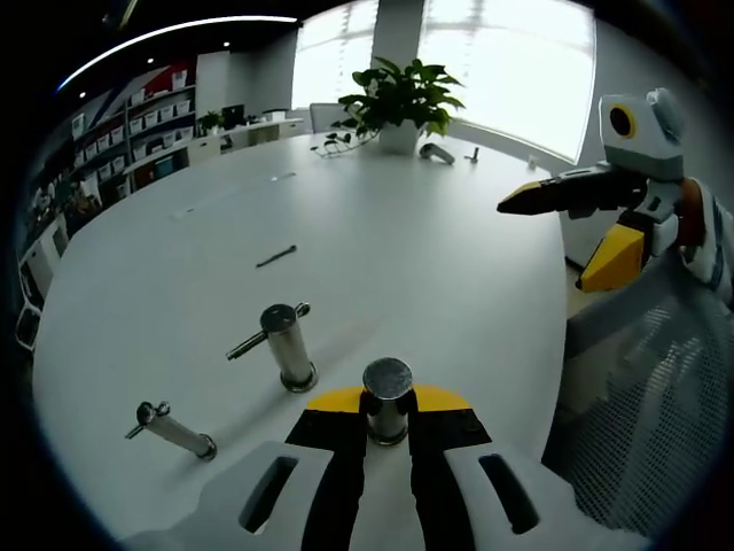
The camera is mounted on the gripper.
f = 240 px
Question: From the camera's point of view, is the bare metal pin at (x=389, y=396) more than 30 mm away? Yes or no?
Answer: yes

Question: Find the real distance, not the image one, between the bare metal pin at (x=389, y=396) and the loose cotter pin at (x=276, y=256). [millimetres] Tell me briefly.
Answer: Best guess: 221 mm.

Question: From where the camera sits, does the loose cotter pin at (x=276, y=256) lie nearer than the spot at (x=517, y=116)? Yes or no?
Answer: yes

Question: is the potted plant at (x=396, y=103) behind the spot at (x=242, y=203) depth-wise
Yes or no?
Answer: yes

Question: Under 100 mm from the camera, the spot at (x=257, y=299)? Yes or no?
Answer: no

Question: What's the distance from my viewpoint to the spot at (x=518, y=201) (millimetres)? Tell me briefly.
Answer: Approximately 183 mm.

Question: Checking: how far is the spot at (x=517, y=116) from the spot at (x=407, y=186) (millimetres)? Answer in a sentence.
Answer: I'd say 2155 mm.

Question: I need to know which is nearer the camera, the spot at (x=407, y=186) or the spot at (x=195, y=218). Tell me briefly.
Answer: The spot at (x=195, y=218), I think.

